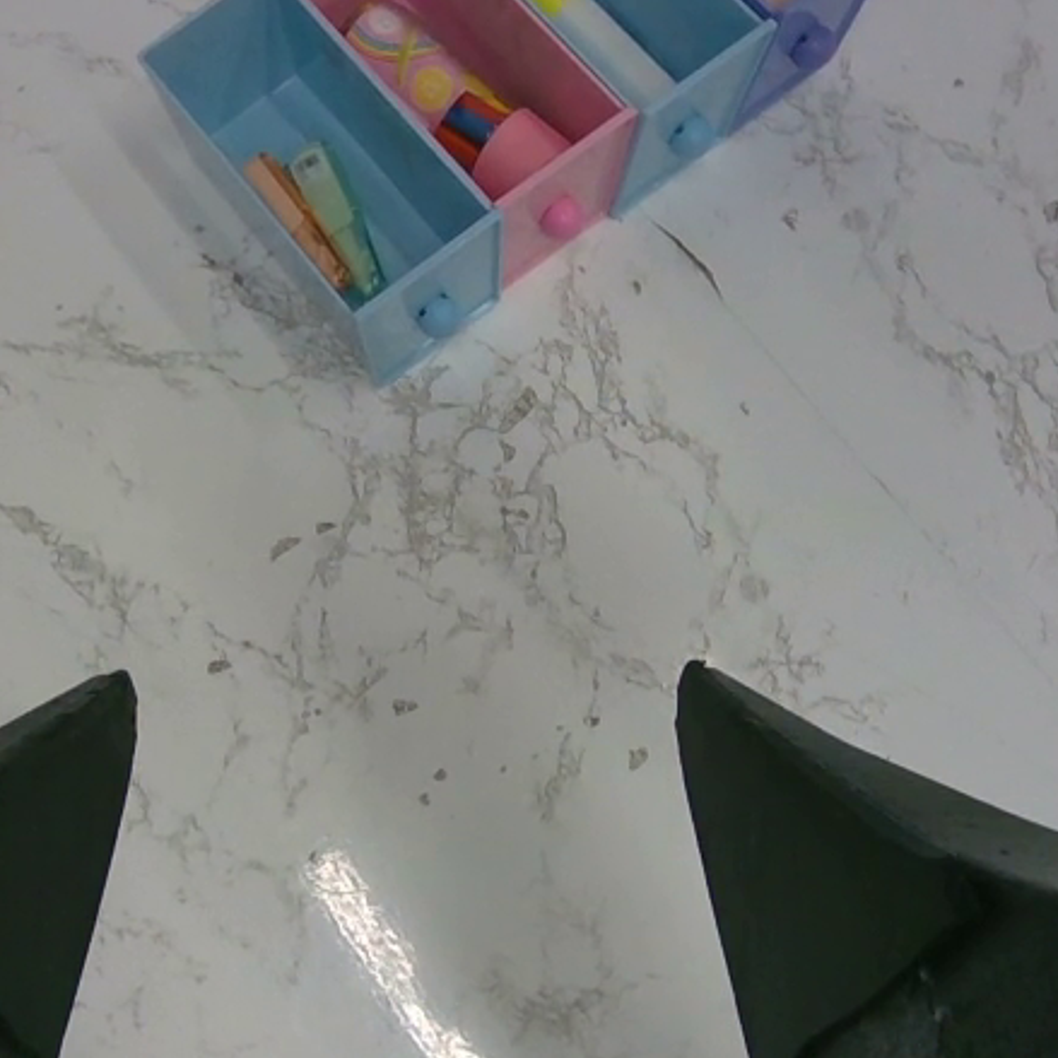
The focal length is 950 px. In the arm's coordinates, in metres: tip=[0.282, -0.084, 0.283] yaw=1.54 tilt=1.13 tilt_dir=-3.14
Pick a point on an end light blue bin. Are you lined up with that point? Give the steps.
End light blue bin: pixel (256, 75)
Where the gripper would land if lowered straight down: (452, 769)
Error right in the image ≈ -0.092 m
Error up in the image ≈ 0.334 m
Image right, in the arm's axes = (cos(yaw), sin(yaw)) = (cos(1.54), sin(1.54)) = (0.031, 1.000)
Image up, in the arm's axes = (-sin(yaw), cos(yaw)) = (-1.000, 0.031)
Move = error right * image right + error up * image up = -0.092 * (0.031, 1.000) + 0.334 * (-1.000, 0.031) = (-0.337, -0.082) m
New position = tip + move = (0.282, -0.084) + (-0.337, -0.082) = (-0.055, -0.166) m
Length of the move = sqrt((-0.337)^2 + (-0.082)^2) = 0.347 m
Lined up (within 0.02 m)? 0.347 >= 0.02, so no
